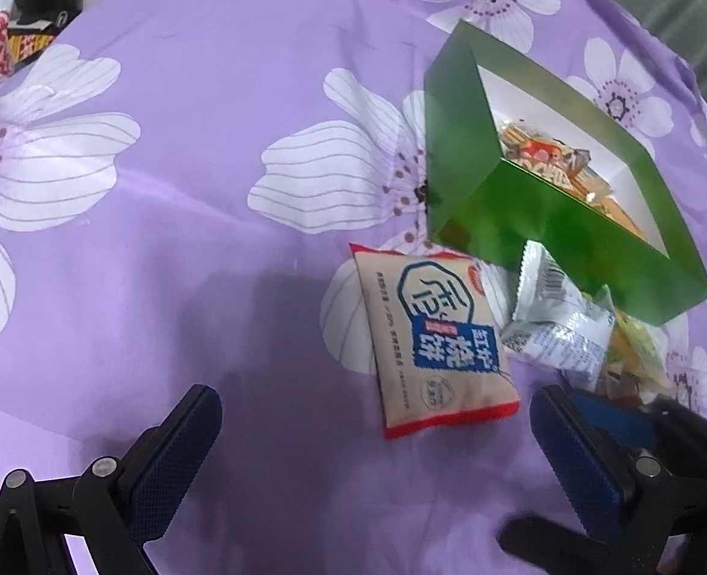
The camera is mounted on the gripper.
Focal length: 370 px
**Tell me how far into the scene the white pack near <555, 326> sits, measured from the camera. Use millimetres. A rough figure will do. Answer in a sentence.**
The white pack near <555, 326> sits about 162mm away.

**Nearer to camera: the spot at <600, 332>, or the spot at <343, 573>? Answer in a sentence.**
It's the spot at <343, 573>.

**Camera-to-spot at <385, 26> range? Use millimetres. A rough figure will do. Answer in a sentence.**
I'd estimate 325mm.

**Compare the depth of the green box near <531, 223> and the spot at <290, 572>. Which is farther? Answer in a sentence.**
It's the green box near <531, 223>.

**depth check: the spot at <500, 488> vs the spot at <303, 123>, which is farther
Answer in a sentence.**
I'd go with the spot at <303, 123>.

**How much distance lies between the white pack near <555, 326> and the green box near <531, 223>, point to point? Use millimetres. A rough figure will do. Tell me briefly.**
approx 56mm

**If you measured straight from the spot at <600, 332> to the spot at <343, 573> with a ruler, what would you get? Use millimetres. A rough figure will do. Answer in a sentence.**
It comes to 163mm.

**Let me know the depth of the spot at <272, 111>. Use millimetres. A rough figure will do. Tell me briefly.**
About 202mm.

